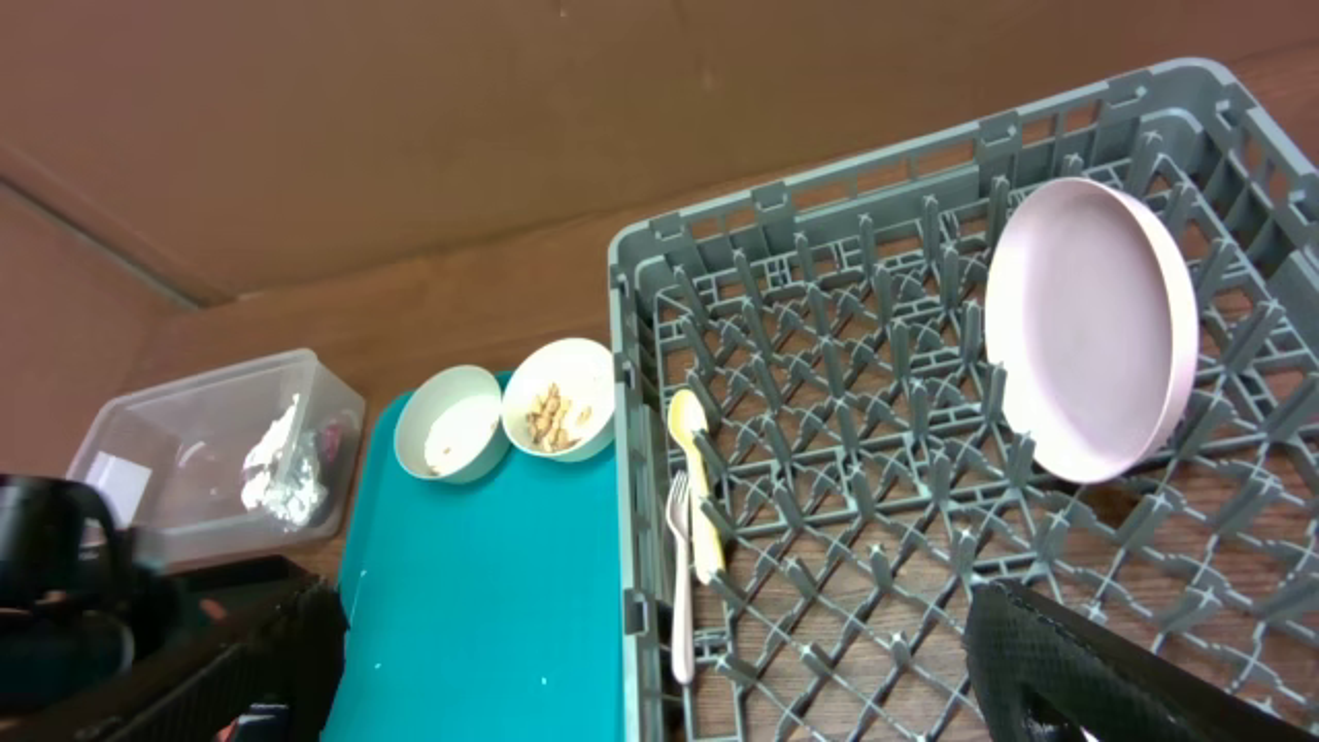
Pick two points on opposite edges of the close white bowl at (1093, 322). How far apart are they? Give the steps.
Real span ≈ 17.3 cm
Opposite edges: (1092, 182), (1092, 481)
Span in pixels = 481 - 182 = 299 px
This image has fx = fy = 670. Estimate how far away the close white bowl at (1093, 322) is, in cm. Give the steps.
Depth = focal length × real span / span in pixels = 670 × 17.3 / 299 = 38.8 cm
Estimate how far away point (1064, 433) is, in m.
0.426
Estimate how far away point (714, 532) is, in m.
0.504
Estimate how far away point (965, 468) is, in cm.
49.1
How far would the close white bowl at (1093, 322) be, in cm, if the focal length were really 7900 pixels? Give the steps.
Depth = focal length × real span / span in pixels = 7900 × 17.3 / 299 = 457.1 cm
